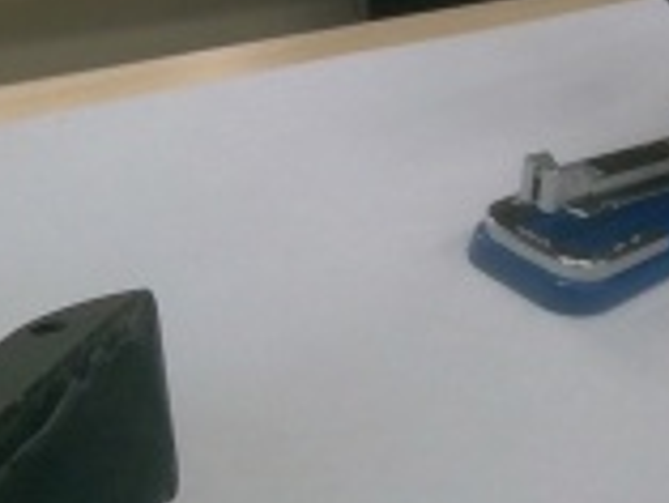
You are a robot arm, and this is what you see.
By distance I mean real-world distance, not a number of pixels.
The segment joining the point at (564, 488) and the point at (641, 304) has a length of 0.092 metres.
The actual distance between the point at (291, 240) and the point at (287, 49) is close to 0.240 metres.
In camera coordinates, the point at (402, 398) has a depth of 0.253 metres.
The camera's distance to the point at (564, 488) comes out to 0.221 metres.
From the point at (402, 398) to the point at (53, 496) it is 0.183 metres.
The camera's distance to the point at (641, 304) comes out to 0.290 metres.
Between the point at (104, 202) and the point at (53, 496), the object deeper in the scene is the point at (104, 202).
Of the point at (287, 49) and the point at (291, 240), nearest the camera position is the point at (291, 240).
